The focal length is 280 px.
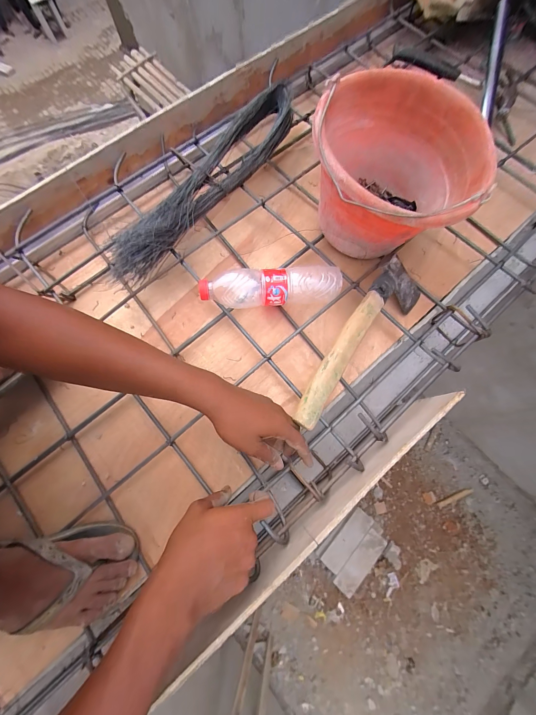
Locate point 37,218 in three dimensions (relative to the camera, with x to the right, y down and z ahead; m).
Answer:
(-0.442, -0.267, 0.530)

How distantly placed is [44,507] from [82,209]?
511mm

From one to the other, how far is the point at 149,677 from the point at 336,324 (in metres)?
0.455

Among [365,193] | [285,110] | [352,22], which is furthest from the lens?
[352,22]

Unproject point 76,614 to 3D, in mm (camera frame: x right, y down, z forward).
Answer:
(-238, 319, 344)

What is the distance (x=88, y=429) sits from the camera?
444 millimetres

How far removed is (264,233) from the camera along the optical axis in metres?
0.561

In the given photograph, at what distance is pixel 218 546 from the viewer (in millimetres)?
276

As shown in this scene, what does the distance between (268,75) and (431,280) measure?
1.859 feet

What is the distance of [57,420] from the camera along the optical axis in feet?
1.493

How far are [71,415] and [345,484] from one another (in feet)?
1.445

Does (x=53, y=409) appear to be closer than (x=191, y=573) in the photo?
No

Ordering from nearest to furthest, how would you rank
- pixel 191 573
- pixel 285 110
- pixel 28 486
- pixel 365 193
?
pixel 191 573 < pixel 365 193 < pixel 28 486 < pixel 285 110

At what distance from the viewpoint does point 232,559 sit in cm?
27.7

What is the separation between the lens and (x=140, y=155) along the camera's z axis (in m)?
0.568

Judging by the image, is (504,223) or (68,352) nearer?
(68,352)

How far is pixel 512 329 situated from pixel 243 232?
199.2 cm

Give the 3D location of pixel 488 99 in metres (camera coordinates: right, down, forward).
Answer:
(0.439, -0.514, 0.550)

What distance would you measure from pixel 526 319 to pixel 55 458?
2271 millimetres

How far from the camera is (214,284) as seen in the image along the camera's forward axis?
0.438m

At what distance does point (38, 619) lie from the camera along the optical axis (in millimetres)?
329

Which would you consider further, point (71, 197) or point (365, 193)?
point (71, 197)

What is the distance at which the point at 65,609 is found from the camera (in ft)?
1.104
